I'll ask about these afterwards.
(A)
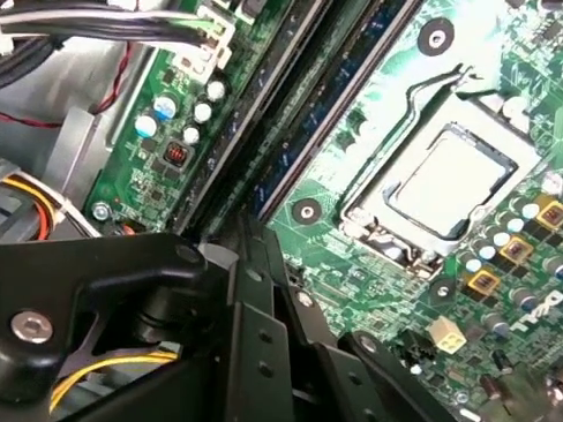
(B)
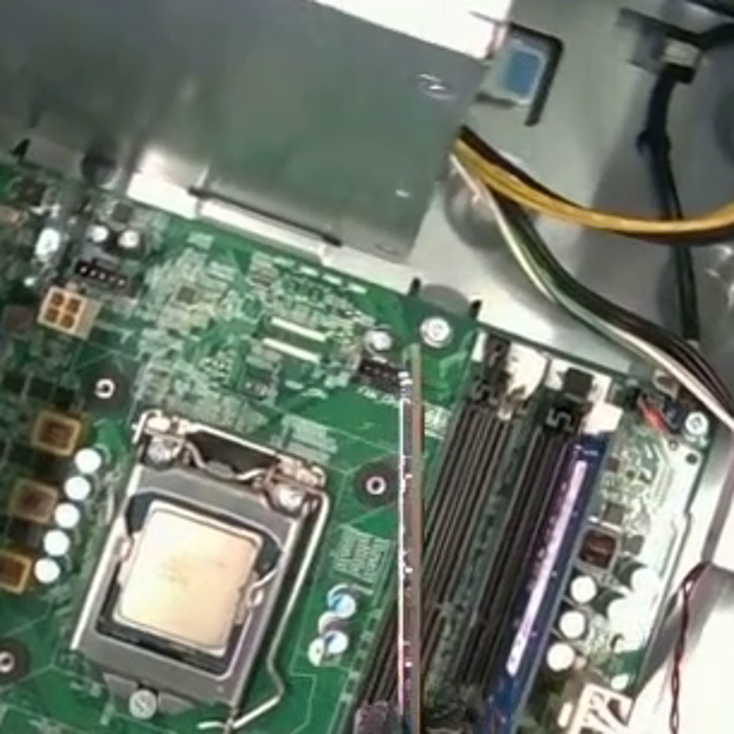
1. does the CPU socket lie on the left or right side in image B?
left
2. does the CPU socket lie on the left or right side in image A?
right
